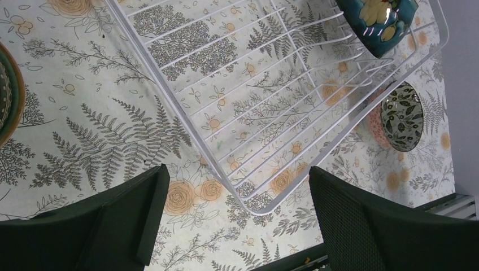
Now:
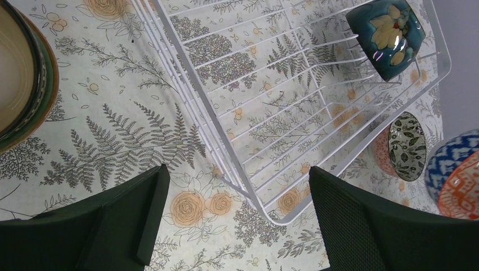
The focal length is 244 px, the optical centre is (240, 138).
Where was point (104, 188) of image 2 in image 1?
[93, 186]
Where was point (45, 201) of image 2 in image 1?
[37, 203]
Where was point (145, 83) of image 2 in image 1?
[122, 78]
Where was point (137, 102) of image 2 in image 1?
[116, 98]
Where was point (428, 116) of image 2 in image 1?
[428, 81]
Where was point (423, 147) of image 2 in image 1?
[420, 115]
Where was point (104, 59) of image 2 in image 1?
[77, 58]
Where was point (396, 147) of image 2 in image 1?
[392, 117]
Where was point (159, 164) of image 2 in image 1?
[146, 158]
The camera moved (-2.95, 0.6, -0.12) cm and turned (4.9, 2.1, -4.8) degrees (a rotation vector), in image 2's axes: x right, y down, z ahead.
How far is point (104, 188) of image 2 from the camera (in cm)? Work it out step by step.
Same point in image 1: (93, 186)
Lens distortion: small
With the camera's turn undone = (93, 186) rotated by (-4.9, -2.1, 4.8) degrees = (73, 196)
Disparity in x = 73 - 104 = -31 px
Pixels from centre = 73 - 240 = -167 px
Depth = (focal length × move right - pixels from centre × move ahead) / disparity = (244 × (-2.95) - (-167) × (-0.12)) / (-31) = (-719.8 - 20.04) / (-31) = -739.84 / (-31) = 23.9 cm
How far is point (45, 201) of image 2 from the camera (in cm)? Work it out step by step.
Same point in image 1: (37, 203)
Lens distortion: small
With the camera's turn undone = (37, 203) rotated by (-4.9, -2.1, 4.8) degrees = (10, 210)
Disparity in x = 10 - 45 = -35 px
Pixels from centre = 10 - 240 = -230 px
Depth = (focal length × move right - pixels from centre × move ahead) / disparity = (244 × (-2.95) - (-230) × (-0.12)) / (-35) = (-719.8 - 27.6) / (-35) = -747.4 / (-35) = 21.4 cm
